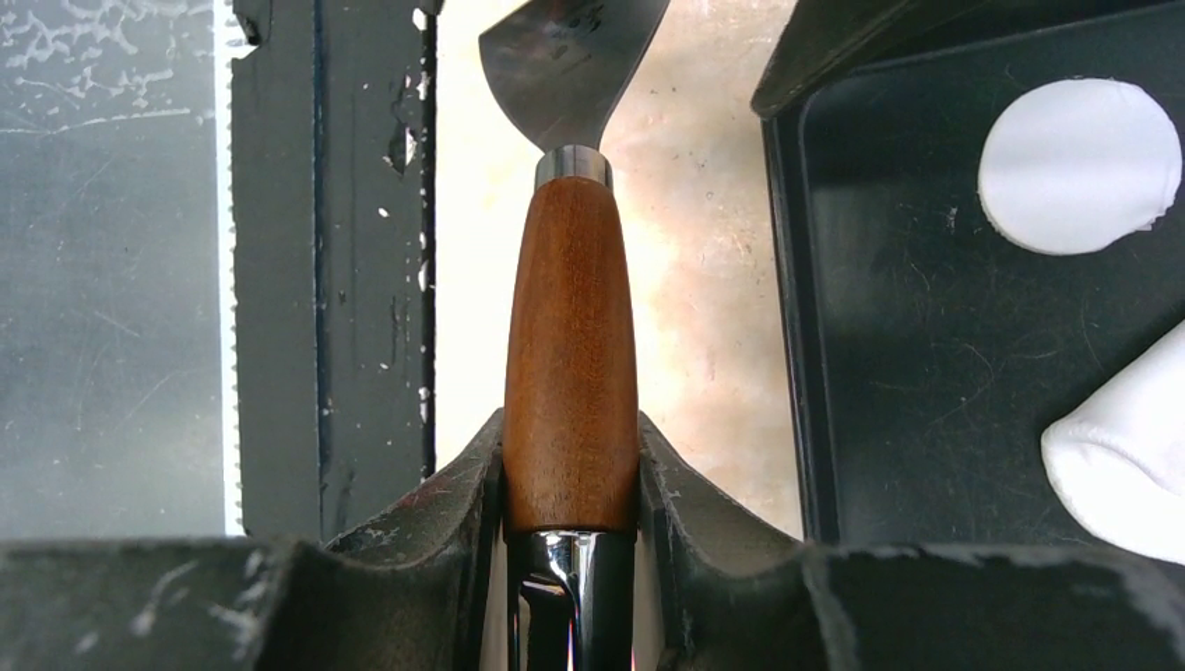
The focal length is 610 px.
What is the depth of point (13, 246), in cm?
37.3
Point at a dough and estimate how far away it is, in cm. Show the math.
Position in the image: (1079, 164)
Edge pixels: (1080, 80), (1080, 252)
Apparent size = 252 - 80 = 172 px
Actual size ≈ 6.3 cm
Depth = focal length · actual size / apparent size = 610 · 6.3 / 172 = 22.3 cm
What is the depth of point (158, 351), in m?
0.347
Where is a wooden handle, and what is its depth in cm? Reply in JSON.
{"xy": [569, 429], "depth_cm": 10.4}
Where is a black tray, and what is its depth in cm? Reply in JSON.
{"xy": [960, 334], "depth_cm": 23.8}
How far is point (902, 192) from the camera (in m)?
0.241
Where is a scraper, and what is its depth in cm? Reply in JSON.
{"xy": [565, 48], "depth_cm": 17.0}
